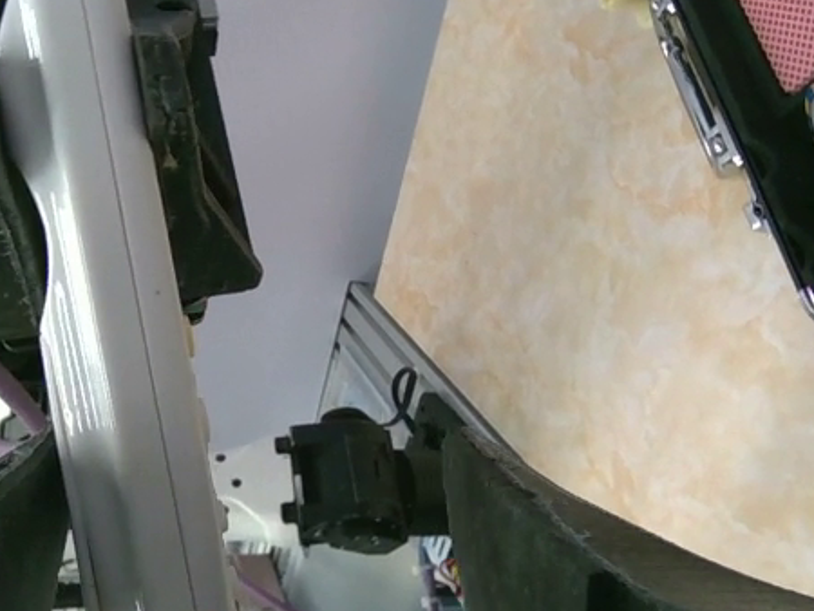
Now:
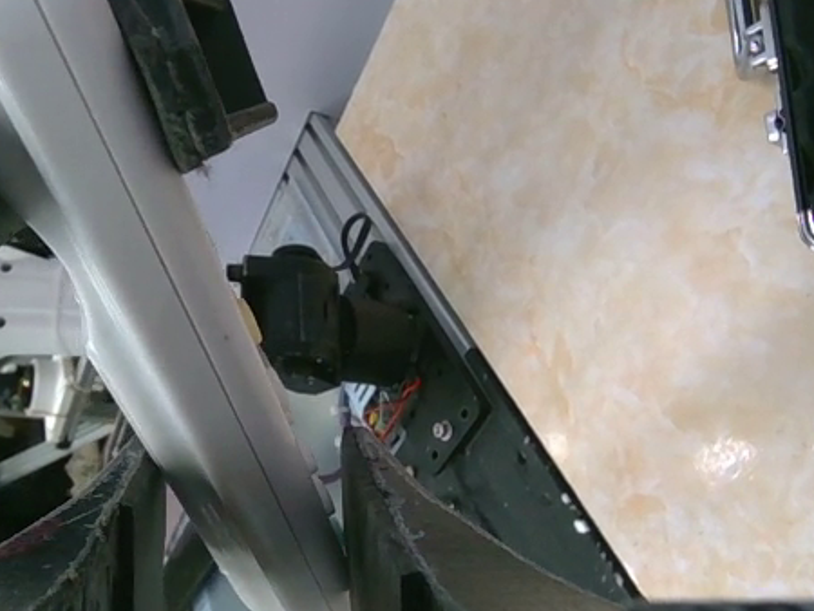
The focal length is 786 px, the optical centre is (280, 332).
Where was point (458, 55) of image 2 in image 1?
[468, 206]
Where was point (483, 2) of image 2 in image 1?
[481, 156]
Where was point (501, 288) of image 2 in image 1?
[551, 417]
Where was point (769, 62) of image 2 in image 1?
[734, 159]
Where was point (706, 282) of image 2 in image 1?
[741, 376]
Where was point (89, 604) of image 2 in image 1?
on the gripper
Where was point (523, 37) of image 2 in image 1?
[521, 179]
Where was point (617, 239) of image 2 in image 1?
[648, 349]
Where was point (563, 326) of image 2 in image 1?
[616, 444]
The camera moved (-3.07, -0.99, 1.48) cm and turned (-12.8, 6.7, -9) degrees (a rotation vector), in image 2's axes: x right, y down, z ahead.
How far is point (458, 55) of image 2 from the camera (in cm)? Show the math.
Match in image 1: (468, 206)
Lens distortion: small
Corrected for the turn = (468, 206) rotated by (12.8, -6.7, 9) degrees = (413, 48)
Shift in x = 413 − 458 = -45 px
Pixels from centre = 413 − 280 = 133 px
Depth = (focal length × move right − pixels from centre × move ahead) ÷ shift = (786 × (-3.07) − 133 × 1.48) ÷ (-45) = (-2413.02 − 196.84) ÷ (-45) = -2609.86 ÷ (-45) = 58.0 cm
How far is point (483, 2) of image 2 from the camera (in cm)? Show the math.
Match in image 1: (481, 156)
Lens distortion: small
Corrected for the turn = (481, 156) rotated by (12.8, -6.7, 9) degrees = (437, -4)
Shift in x = 437 − 483 = -46 px
Pixels from centre = 437 − 280 = 157 px
Depth = (focal length × move right − pixels from centre × move ahead) ÷ shift = (786 × (-3.07) − 157 × 1.48) ÷ (-46) = (-2413.02 − 232.36) ÷ (-46) = -2645.38 ÷ (-46) = 57.5 cm
